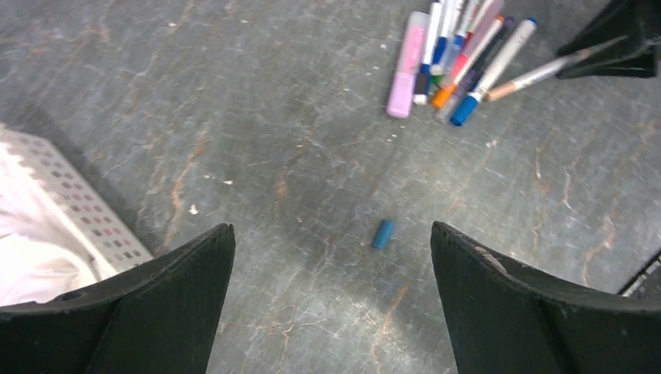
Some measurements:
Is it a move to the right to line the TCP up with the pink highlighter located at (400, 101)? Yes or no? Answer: yes
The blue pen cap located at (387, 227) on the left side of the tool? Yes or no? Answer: no
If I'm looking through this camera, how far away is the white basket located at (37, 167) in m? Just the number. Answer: 0.298
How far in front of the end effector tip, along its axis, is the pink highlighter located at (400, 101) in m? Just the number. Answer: 0.210
